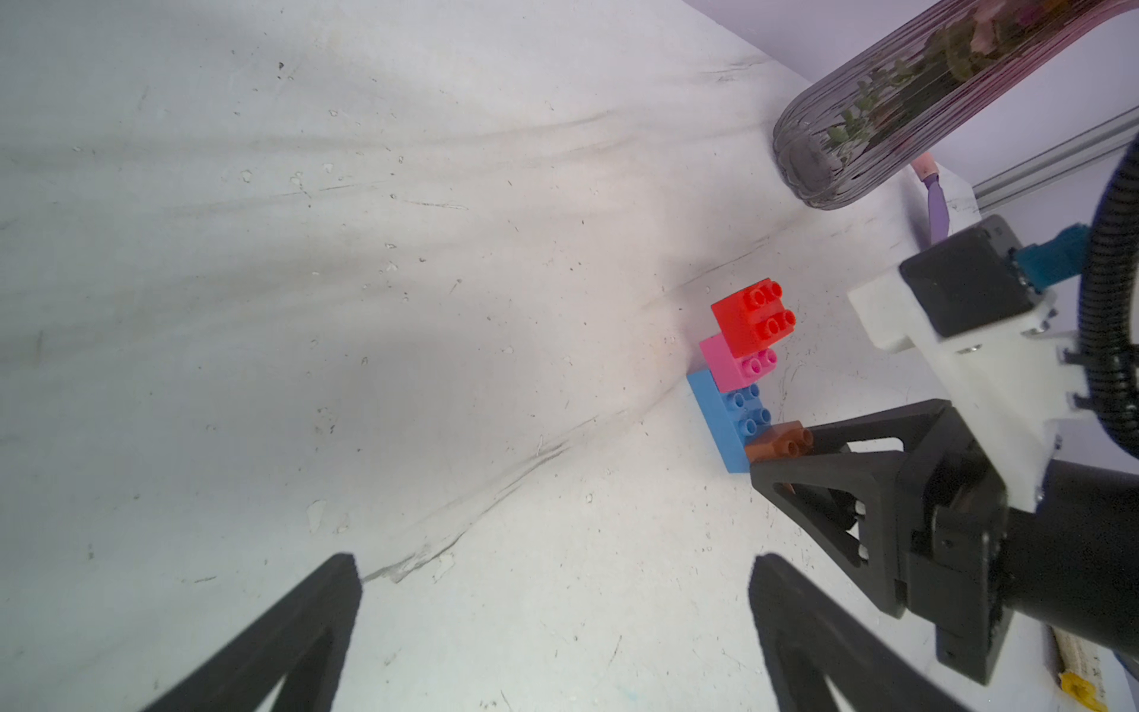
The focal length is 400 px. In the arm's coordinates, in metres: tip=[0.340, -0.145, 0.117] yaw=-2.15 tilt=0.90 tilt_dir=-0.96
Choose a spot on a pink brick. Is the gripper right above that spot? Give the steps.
Pink brick: at (733, 372)
Going straight down, the gripper lands at: (468, 544)
Gap right in the picture ≈ 0.135 m
Gap up in the picture ≈ 0.081 m
Picture right, in the arm's axes = (cos(yaw), sin(yaw)) = (cos(-2.15), sin(-2.15)) = (-0.547, -0.837)
Picture up, in the arm's axes = (-sin(yaw), cos(yaw)) = (0.837, -0.547)
Move = gap right × picture right + gap up × picture up = 0.135 × (-0.547, -0.837) + 0.081 × (0.837, -0.547) = (-0.006, -0.157) m
New position = tip + move = (0.340, -0.145) + (-0.006, -0.157) = (0.334, -0.302) m
Distance to move = √((-0.006)² + (-0.157)²) = 0.157 m
Lined up (within 0.02 m)? 0.157 ≥ 0.02, so no
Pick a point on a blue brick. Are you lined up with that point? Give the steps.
Blue brick: at (737, 419)
Going straight down, the gripper lands at: (468, 544)
Gap right in the picture ≈ 0.153 m
Gap up in the picture ≈ 0.061 m
Picture right, in the arm's axes = (cos(yaw), sin(yaw)) = (cos(-2.15), sin(-2.15)) = (-0.547, -0.837)
Picture up, in the arm's axes = (-sin(yaw), cos(yaw)) = (0.837, -0.547)
Move = gap right × picture right + gap up × picture up = 0.153 × (-0.547, -0.837) + 0.061 × (0.837, -0.547) = (-0.033, -0.161) m
New position = tip + move = (0.340, -0.145) + (-0.033, -0.161) = (0.307, -0.306) m
Distance to move = √((-0.033)² + (-0.161)²) = 0.164 m
Lined up (within 0.02 m)? 0.164 ≥ 0.02, so no
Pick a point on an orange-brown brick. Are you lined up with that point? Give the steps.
Orange-brown brick: at (785, 441)
Going straight down, the gripper lands at: (468, 544)
Gap right in the picture ≈ 0.168 m
Gap up in the picture ≈ 0.047 m
Picture right, in the arm's axes = (cos(yaw), sin(yaw)) = (cos(-2.15), sin(-2.15)) = (-0.547, -0.837)
Picture up, in the arm's axes = (-sin(yaw), cos(yaw)) = (0.837, -0.547)
Move = gap right × picture right + gap up × picture up = 0.168 × (-0.547, -0.837) + 0.047 × (0.837, -0.547) = (-0.053, -0.166) m
New position = tip + move = (0.340, -0.145) + (-0.053, -0.166) = (0.287, -0.311) m
Distance to move = √((-0.053)² + (-0.166)²) = 0.174 m
Lined up (within 0.02 m)? 0.174 ≥ 0.02, so no
